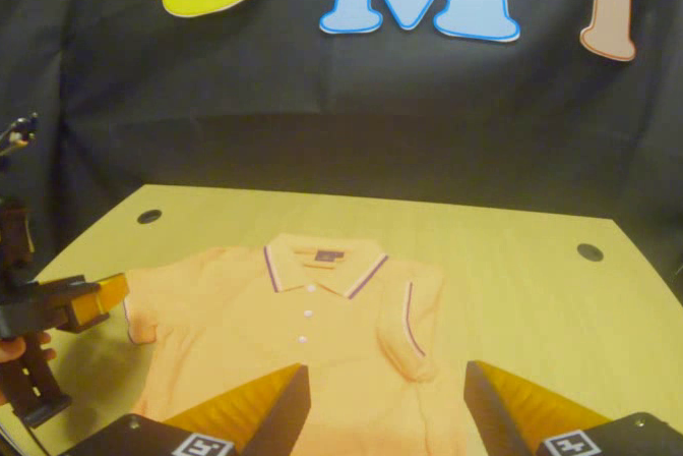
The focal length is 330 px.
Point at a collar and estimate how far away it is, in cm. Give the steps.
Position in the image: (351, 258)
Opposite edges: (266, 262), (377, 270)
Span in the image = √((377 − 266)² + (270 − 262)²) = 111 px
Real span ≈ 14.6 cm
Distance from the camera = focal length × real span ÷ span in the image = 330 × 14.6 ÷ 111 = 43.4 cm
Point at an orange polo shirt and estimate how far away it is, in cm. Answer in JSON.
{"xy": [310, 300], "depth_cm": 35.5}
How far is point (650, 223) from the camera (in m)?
0.597
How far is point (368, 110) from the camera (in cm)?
52.5
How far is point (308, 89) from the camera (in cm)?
50.9
